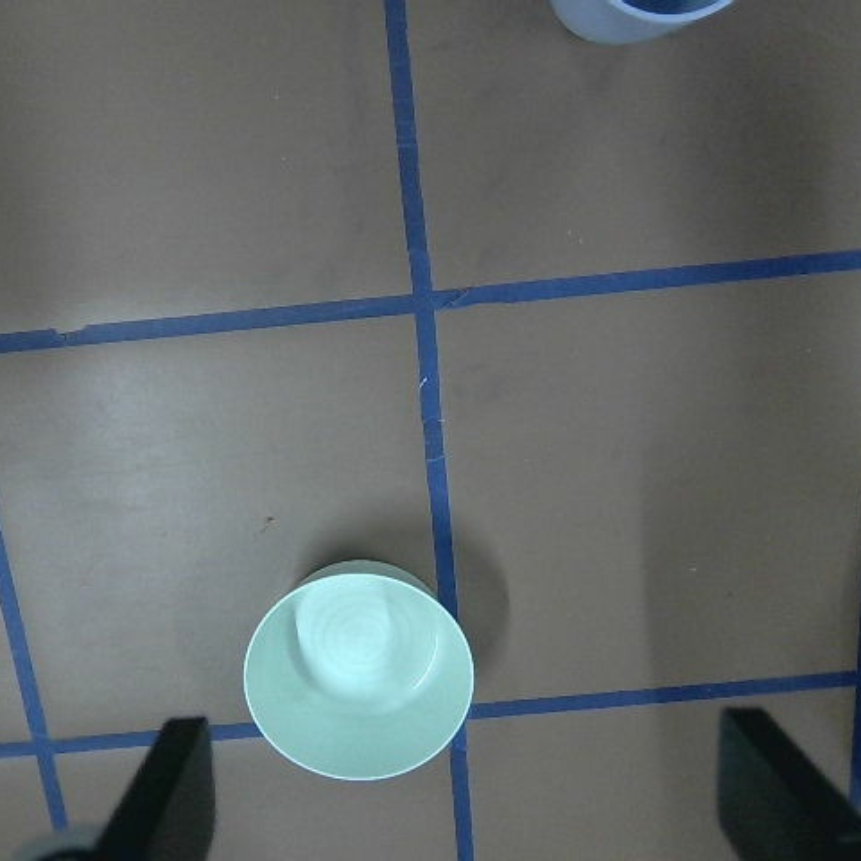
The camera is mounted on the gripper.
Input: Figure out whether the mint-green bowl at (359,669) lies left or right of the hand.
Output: Left.
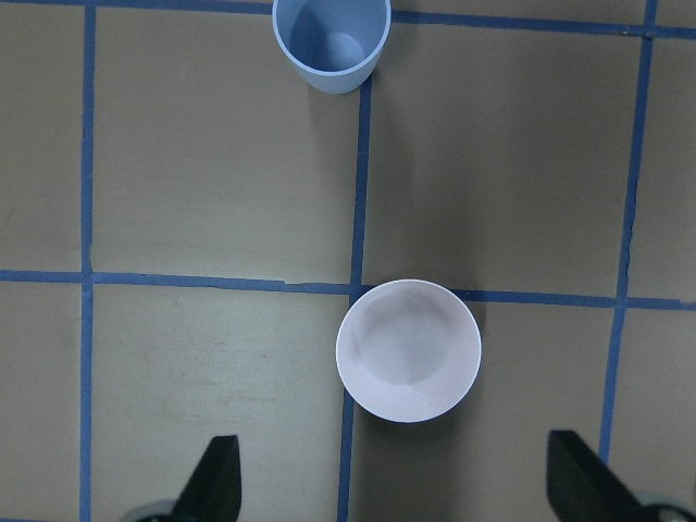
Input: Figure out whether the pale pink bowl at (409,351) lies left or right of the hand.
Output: Right.
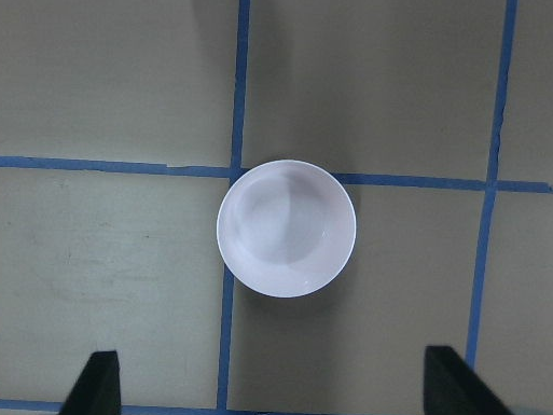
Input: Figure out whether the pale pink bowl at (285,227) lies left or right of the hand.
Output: Right.
